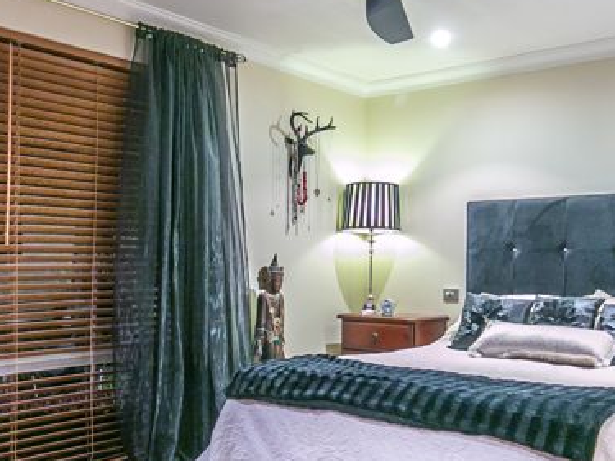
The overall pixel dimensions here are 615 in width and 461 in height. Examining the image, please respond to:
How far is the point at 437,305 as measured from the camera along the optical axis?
4980 millimetres

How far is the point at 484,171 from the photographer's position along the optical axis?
482 cm

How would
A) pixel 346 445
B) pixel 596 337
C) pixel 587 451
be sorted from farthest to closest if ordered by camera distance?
1. pixel 596 337
2. pixel 346 445
3. pixel 587 451

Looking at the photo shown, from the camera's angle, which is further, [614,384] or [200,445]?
[200,445]

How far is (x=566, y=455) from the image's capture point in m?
2.03

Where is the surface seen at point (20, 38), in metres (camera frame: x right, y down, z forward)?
(-1.38, -0.92, 3.48)

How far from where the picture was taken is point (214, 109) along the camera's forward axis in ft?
13.5

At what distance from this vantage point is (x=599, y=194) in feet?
14.0

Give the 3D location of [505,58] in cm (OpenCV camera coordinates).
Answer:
(129, -111, 469)

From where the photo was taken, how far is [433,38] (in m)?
4.32

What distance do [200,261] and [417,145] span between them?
6.70ft

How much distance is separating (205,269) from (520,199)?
2.07 m

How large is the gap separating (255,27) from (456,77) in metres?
1.54

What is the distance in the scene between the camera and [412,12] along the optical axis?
3.88 meters

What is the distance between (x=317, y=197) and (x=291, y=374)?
91.9 inches

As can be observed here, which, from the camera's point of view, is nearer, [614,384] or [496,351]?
[614,384]

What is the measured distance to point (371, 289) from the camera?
5297mm

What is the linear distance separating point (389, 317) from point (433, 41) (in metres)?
1.75

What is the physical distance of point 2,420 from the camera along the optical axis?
3326 millimetres

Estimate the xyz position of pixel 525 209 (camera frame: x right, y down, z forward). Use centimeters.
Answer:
(137, -13, 447)

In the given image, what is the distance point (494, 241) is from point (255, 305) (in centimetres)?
159

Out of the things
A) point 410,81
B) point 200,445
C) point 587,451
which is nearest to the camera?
point 587,451
